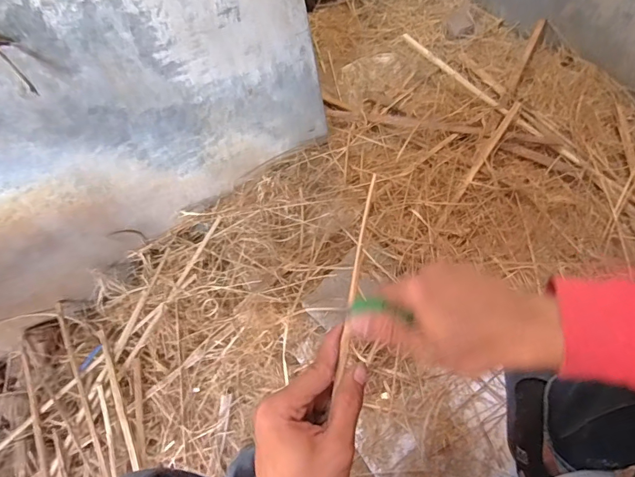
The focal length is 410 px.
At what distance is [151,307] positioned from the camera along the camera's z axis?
36.84 inches

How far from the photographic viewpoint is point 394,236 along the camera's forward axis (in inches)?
34.03

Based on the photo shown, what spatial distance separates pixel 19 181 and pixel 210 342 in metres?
0.430

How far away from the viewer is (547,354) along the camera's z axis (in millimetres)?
275

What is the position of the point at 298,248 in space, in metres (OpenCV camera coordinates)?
(-0.038, 0.021, 0.960)

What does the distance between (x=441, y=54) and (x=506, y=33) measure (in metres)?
0.212

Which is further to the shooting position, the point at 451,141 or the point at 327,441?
the point at 451,141

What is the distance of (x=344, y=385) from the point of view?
12.82 inches

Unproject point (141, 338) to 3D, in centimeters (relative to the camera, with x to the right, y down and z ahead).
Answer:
(-35.5, 20.5, 91.6)

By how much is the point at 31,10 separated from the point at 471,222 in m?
0.809

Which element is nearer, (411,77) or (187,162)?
(187,162)

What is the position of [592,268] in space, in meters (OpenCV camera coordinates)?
(0.606, 0.067, 0.840)

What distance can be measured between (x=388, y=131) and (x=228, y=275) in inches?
20.64

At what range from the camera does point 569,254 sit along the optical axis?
0.857m

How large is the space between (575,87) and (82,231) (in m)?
1.199

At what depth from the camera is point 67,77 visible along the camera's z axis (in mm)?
629

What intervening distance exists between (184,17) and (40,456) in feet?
2.682

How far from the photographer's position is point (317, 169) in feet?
3.371

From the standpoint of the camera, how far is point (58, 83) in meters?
0.630

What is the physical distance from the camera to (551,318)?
0.910 ft

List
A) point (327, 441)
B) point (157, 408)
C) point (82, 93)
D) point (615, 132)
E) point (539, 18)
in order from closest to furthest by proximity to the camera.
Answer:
point (327, 441) → point (82, 93) → point (157, 408) → point (615, 132) → point (539, 18)

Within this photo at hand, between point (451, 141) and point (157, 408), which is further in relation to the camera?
point (451, 141)

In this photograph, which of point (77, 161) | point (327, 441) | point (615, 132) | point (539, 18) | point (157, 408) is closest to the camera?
point (327, 441)
